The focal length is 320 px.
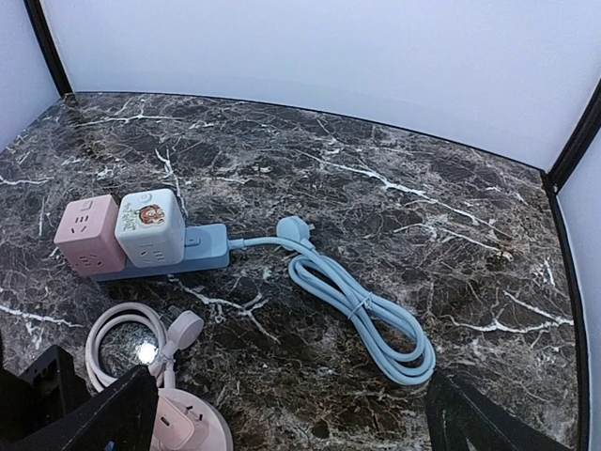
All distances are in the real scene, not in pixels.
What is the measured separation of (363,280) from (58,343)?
35.1 cm

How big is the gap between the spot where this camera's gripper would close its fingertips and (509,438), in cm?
6.6

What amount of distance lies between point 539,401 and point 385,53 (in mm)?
518

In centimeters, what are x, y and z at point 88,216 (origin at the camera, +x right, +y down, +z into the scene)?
(-20.4, -1.0, 28.0)

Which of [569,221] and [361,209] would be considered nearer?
[361,209]

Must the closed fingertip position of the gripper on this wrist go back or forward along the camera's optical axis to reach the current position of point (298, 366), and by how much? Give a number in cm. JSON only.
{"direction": "forward", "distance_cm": 18.5}

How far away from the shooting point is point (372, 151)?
0.469 meters

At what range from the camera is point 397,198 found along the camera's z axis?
1.338 feet

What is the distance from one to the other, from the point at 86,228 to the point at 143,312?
0.101 metres

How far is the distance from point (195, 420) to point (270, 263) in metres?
0.185

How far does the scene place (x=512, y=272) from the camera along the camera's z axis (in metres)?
0.334

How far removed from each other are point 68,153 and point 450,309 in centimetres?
65.6

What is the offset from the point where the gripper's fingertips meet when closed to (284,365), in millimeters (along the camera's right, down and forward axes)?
(-7, 77, 187)

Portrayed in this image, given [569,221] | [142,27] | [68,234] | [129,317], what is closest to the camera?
[68,234]

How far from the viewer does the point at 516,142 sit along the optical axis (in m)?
0.469

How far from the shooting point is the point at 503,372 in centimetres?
26.0

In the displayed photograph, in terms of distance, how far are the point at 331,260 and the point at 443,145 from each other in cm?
31.3

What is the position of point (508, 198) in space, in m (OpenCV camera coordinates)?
(0.328, -0.042, 0.411)

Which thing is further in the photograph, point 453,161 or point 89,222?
point 453,161

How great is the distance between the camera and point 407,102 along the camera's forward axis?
1.636 ft

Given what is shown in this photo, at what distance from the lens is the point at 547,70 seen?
0.355 meters

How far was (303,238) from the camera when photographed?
0.339 m

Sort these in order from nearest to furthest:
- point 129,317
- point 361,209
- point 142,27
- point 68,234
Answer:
point 68,234 < point 129,317 < point 361,209 < point 142,27

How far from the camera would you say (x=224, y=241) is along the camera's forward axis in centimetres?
33.6

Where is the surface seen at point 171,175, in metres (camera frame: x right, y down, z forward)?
(-0.174, -0.074, 0.442)

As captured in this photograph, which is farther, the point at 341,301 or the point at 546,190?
the point at 546,190

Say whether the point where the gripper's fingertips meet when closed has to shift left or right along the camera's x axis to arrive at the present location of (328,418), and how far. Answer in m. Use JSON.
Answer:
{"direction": "right", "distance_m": 0.032}
